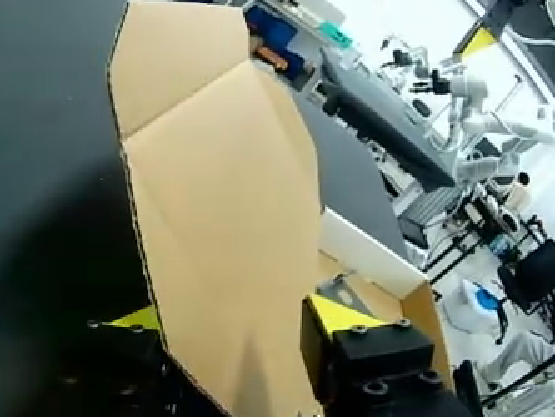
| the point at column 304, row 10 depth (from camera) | 13 feet |
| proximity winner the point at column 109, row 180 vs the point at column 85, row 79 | The point at column 109, row 180 |
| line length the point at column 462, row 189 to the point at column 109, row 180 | 7 feet |
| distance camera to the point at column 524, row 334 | 6 feet |
